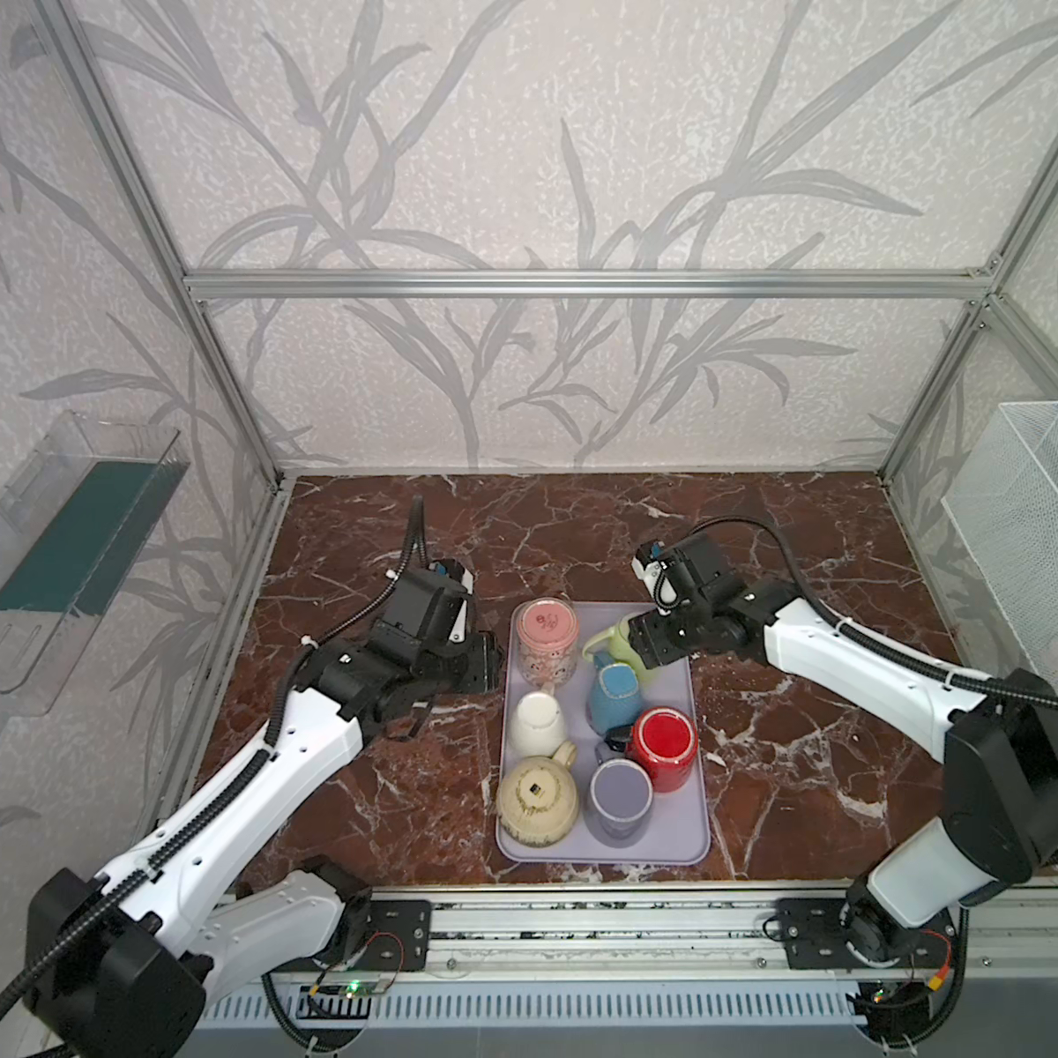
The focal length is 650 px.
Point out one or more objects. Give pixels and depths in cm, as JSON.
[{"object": "lavender mug", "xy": [622, 791], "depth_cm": 77.9}, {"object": "beige stoneware mug", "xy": [538, 796], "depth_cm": 77.3}, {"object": "white mug", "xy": [538, 724], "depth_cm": 81.5}, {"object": "red mug", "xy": [664, 741], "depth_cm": 82.5}]
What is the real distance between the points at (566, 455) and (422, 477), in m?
0.280
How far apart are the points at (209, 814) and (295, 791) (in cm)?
5.9
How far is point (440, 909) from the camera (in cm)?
78.3
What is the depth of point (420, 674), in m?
0.614
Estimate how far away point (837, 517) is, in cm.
117.7
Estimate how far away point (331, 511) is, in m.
1.184
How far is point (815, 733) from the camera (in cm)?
91.8
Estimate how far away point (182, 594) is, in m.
1.004
